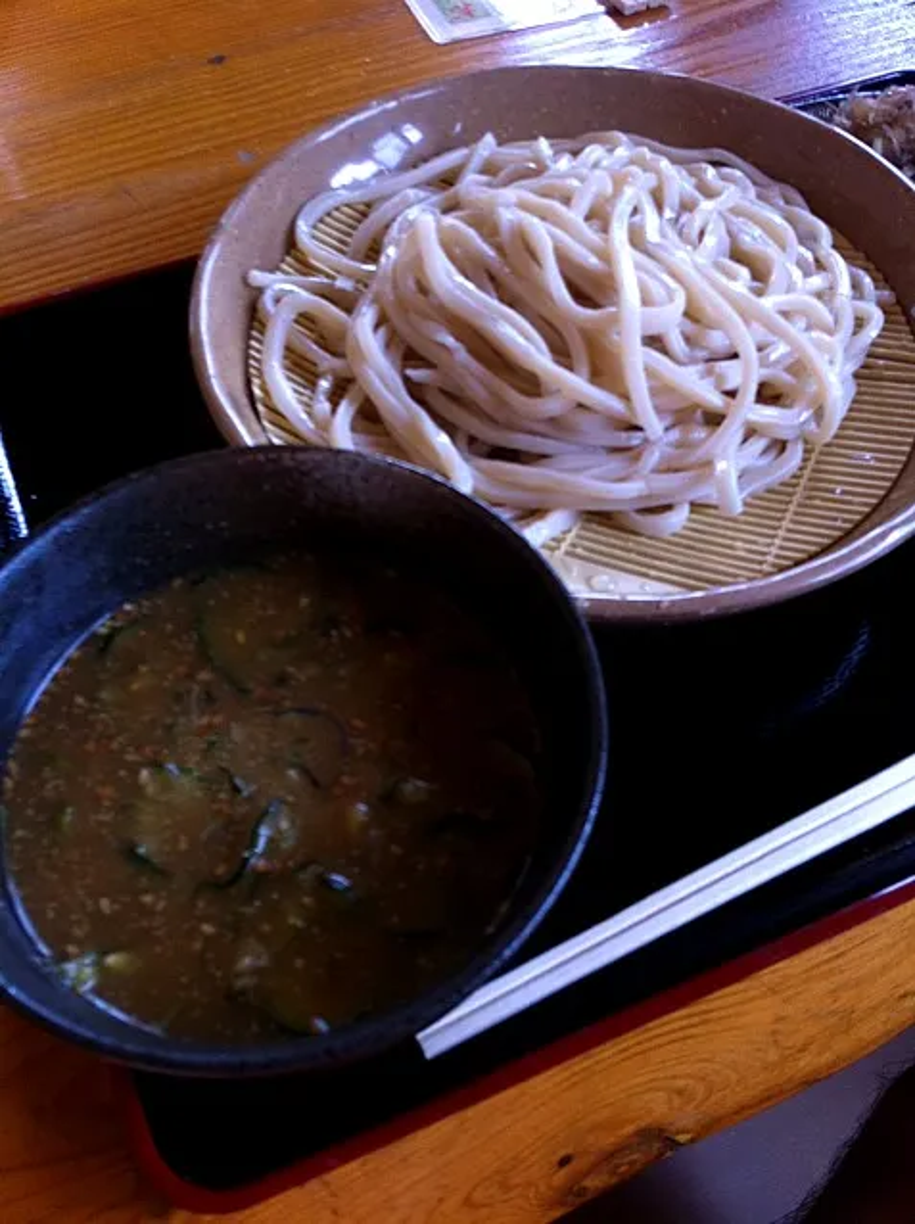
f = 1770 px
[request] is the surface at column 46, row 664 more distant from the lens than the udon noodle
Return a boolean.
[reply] False
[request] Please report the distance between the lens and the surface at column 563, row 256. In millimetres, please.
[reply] 505 mm.
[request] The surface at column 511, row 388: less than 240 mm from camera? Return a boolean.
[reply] False
